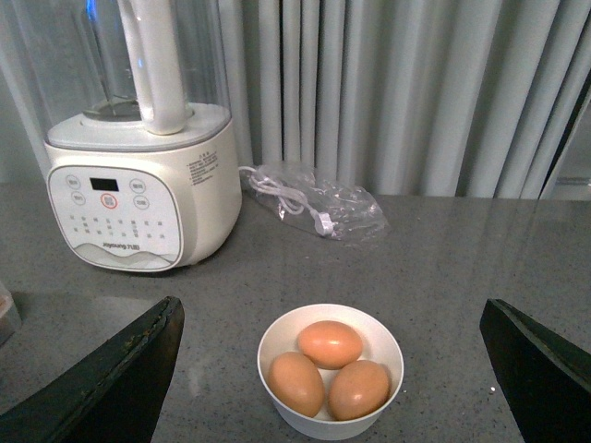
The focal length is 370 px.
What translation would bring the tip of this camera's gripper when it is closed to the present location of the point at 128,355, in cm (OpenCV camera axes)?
(-4.2, 0.4, -2.6)

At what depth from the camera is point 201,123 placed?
428mm

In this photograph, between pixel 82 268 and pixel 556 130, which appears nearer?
pixel 82 268

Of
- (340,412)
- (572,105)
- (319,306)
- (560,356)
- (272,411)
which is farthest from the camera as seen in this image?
(572,105)

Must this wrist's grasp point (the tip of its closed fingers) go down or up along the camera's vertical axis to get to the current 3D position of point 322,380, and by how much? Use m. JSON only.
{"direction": "down", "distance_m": 0.102}

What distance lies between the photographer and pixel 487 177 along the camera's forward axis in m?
0.66

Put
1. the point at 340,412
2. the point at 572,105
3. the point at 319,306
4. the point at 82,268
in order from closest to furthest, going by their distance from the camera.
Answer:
the point at 340,412 → the point at 319,306 → the point at 82,268 → the point at 572,105

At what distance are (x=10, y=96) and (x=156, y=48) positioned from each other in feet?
1.54

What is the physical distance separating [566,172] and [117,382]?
78.2cm

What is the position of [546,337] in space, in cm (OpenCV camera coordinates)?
(5.5, 2.5, 8.1)

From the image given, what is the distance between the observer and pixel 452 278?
46.5 centimetres

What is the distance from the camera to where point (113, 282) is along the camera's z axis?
45.1 cm

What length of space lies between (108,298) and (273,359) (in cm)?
23.3

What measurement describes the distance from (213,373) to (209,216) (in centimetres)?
17.9

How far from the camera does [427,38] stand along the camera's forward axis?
1.784 ft

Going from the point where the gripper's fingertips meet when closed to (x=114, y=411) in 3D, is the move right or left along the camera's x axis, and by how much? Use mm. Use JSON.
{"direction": "left", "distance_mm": 43}

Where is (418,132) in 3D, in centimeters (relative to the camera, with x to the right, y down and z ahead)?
(21.4, -16.5, 64.0)

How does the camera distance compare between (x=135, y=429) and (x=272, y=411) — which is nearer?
(x=135, y=429)

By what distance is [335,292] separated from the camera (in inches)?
17.31

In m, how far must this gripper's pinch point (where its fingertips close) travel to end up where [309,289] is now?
0.35

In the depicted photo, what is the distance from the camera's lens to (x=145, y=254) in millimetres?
421

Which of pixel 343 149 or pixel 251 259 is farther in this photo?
pixel 343 149

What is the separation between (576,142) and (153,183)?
0.67 m

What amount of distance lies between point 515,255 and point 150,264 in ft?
1.59

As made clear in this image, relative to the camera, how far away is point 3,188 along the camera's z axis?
27.31 inches

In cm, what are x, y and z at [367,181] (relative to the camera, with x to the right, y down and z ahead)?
(13.6, -8.6, 70.0)

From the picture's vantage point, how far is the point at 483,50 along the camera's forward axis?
1.763 ft
